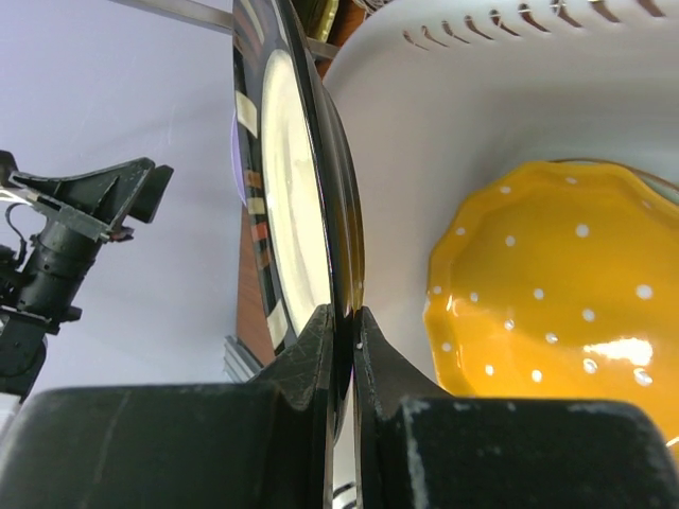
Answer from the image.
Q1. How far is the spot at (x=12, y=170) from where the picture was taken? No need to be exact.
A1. 427 mm, roughly.

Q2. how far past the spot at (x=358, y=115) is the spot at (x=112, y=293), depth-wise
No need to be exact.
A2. 460 mm, approximately.

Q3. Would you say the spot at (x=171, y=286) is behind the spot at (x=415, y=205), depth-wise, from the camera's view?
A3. Yes.

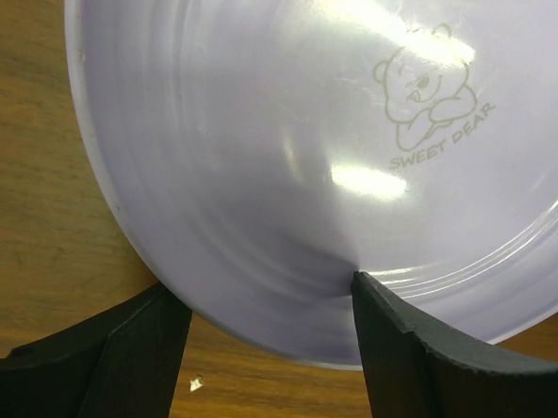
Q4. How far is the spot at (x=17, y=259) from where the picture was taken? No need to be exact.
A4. 137 mm, roughly.

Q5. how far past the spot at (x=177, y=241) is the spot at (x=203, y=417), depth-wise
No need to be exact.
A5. 67 mm, approximately.

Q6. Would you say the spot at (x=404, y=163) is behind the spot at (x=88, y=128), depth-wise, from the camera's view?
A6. Yes.

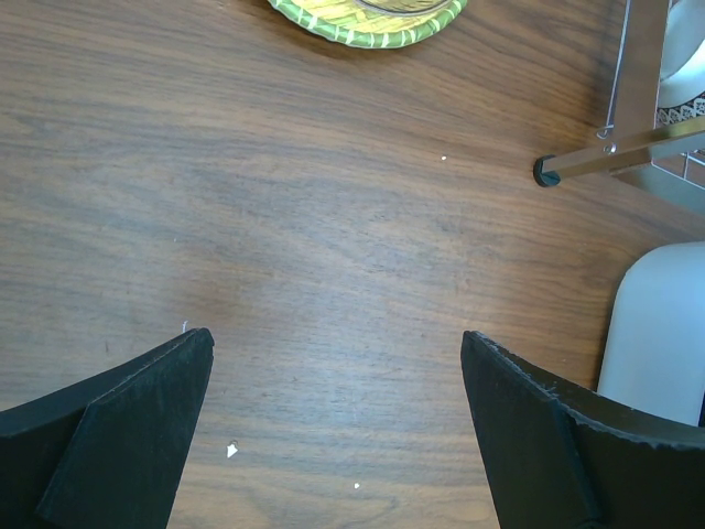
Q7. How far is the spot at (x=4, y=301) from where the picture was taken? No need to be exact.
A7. 215 mm, roughly.

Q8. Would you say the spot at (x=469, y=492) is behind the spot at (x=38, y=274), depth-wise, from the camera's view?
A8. Yes.

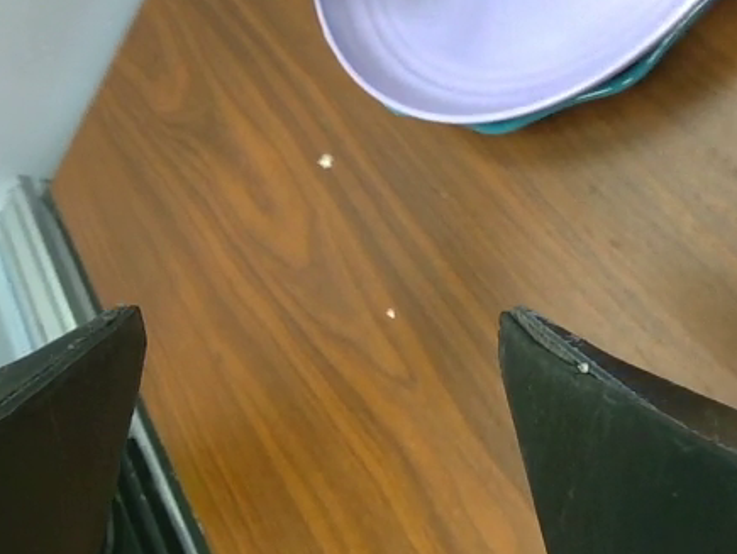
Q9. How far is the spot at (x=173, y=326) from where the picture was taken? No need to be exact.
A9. 423 mm, roughly.

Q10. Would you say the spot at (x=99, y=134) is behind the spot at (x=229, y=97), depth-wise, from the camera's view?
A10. Yes.

